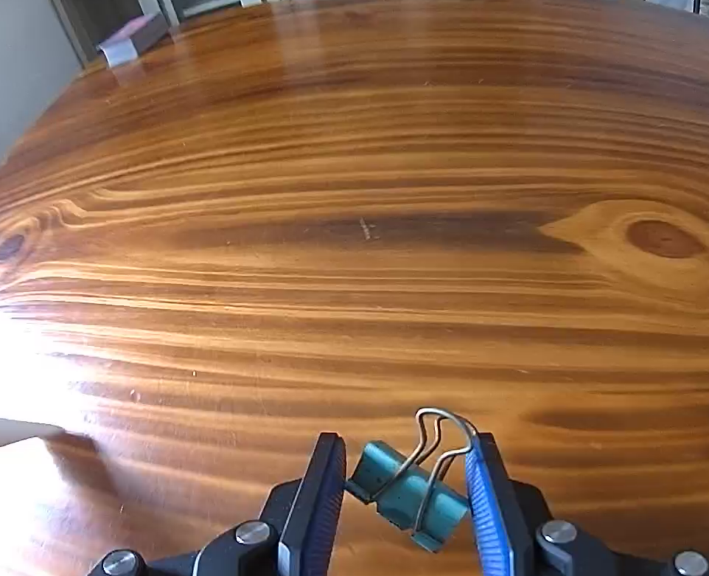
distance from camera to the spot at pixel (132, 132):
13.5 in
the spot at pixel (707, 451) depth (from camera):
4.9 in
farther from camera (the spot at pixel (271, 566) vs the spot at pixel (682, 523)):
the spot at pixel (682, 523)
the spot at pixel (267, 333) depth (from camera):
7.5 in
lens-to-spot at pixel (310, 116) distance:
11.5 in
